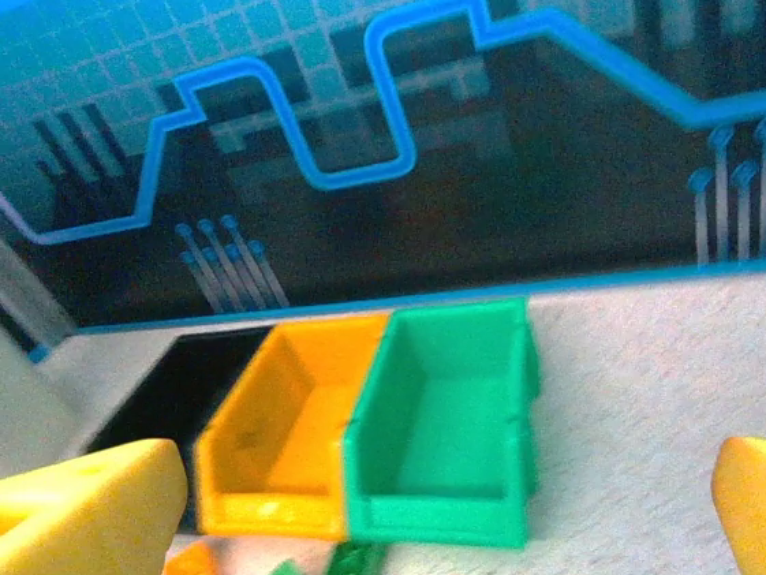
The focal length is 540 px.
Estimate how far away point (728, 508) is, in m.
0.090
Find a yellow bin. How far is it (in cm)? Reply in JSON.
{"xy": [268, 454], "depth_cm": 45.0}
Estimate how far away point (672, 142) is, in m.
0.476
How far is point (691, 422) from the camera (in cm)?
38.7
